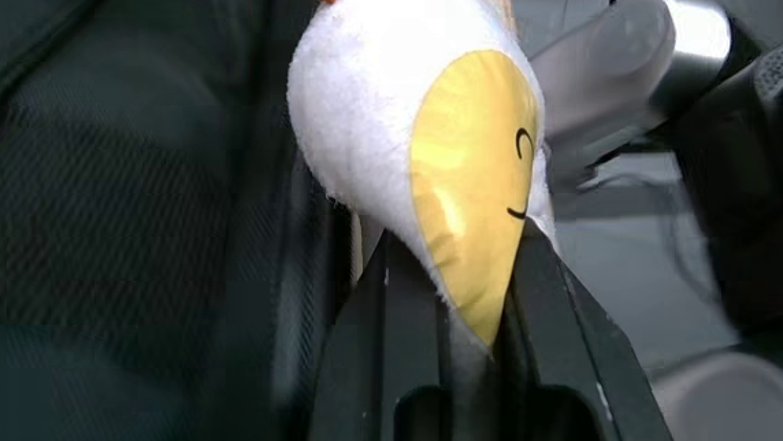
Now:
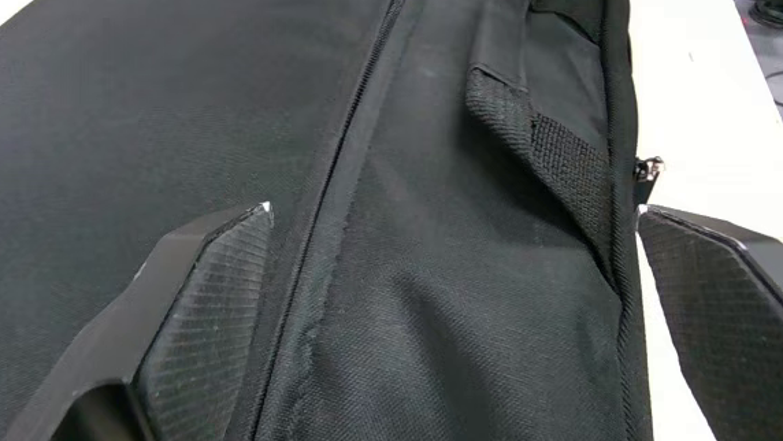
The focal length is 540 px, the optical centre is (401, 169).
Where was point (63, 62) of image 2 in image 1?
out of view
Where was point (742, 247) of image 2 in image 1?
on the gripper
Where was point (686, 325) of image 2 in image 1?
on the gripper
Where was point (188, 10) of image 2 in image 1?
out of view
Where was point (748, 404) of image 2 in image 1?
on the gripper
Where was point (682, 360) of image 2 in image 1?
on the gripper
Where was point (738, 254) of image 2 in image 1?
on the gripper
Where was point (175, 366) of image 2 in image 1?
on the gripper
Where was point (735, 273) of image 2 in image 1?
on the gripper
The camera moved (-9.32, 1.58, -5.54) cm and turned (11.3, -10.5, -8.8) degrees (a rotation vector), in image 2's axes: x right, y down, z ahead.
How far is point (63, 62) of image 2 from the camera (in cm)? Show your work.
In image 1: out of view, so can't triangulate
Depth ≈ 22.1 cm
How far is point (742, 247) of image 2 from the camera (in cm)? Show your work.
In image 1: it moves with the camera, so can't triangulate
Depth ≈ 7.4 cm
